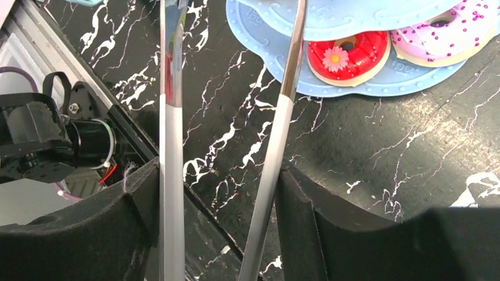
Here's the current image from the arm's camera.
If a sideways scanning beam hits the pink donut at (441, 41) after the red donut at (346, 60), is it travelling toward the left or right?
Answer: Right
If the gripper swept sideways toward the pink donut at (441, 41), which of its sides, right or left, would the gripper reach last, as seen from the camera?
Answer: Right
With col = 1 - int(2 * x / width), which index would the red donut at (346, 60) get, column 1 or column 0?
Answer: Column 0
